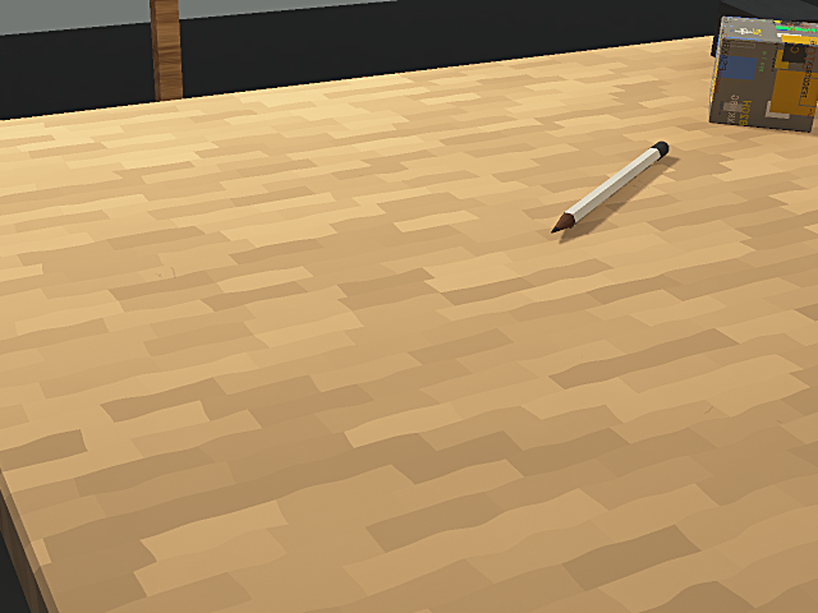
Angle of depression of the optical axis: 27 deg
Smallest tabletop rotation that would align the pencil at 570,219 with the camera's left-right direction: 59 deg
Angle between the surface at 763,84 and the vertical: 0 deg
